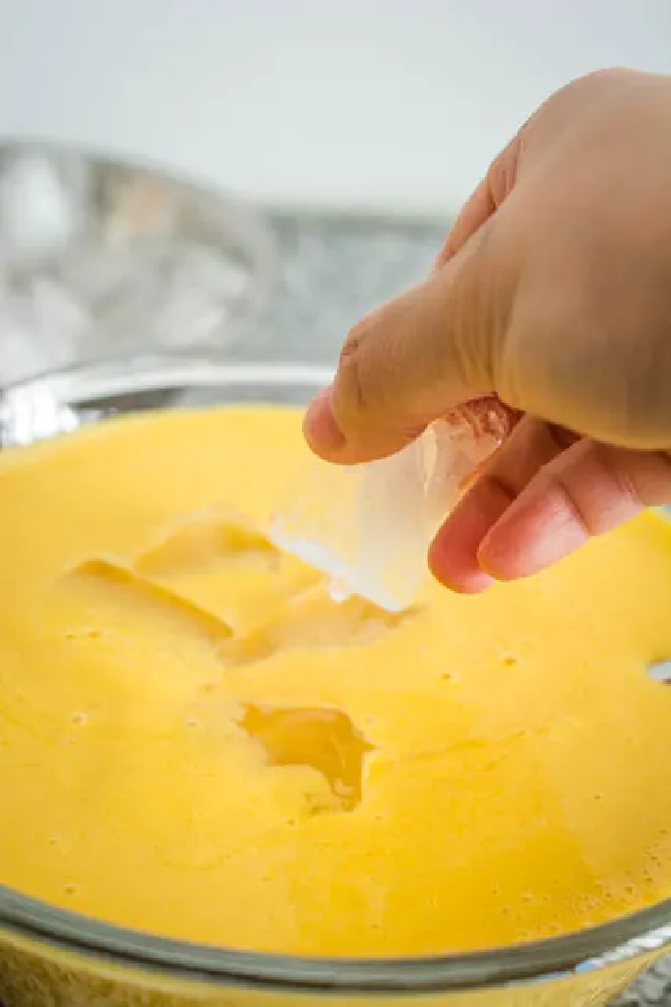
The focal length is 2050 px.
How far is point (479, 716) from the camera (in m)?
0.388
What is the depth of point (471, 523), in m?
0.383
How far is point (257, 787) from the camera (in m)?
0.365
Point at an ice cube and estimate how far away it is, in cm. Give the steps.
Position in the image: (388, 508)
Endpoints: (315, 568), (507, 410)
Apparent size = √((507 - 315)² + (568 - 410)²) = 249 px
Real size ≈ 4.7 cm
Depth = focal length · real size / apparent size = 2050 · 4.7 / 249 = 38.7 cm
